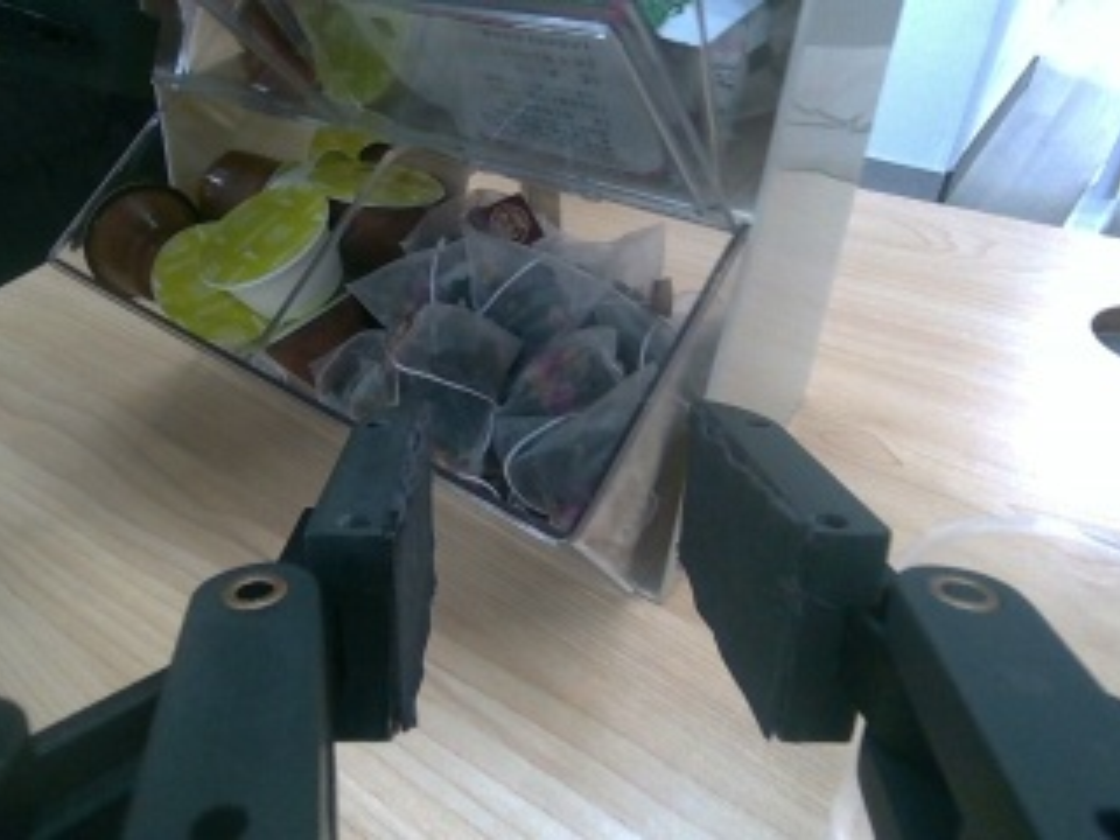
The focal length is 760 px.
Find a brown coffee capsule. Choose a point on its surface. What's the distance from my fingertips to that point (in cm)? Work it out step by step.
Where the fingertips would meet: pixel (555, 463), depth ≈ 11.2 cm
Brown coffee capsule: pixel (145, 211), depth ≈ 31.7 cm
Forward = object depth - fingertip depth = 31.7 - 11.2 = 20.5 cm
Right of the fingertips ≈ -15.5 cm
Down from the fingertips ≈ -9.3 cm
Total distance = sqrt(forward^2 + right^2 + down^2) = sqrt(20.5^2 + (-15.5)^2 + (-9.3)^2) = 27.3 cm
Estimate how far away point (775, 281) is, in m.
0.22
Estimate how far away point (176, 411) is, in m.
0.35
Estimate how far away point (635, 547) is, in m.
0.24
